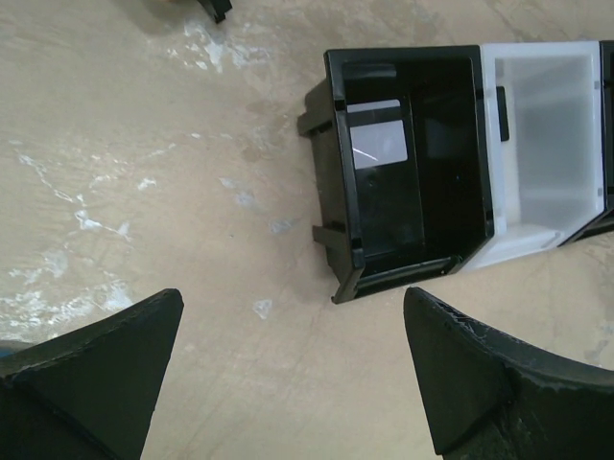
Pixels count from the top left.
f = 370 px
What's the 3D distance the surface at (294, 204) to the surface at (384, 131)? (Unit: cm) 10.5
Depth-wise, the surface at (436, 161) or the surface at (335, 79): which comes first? surface at (335, 79)
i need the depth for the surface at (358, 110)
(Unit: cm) 32.1
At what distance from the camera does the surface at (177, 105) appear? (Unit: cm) 27.6
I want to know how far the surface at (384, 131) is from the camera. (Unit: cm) 33.0
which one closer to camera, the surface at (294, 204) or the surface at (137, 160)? surface at (137, 160)
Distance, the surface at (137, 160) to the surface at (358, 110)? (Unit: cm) 18.2
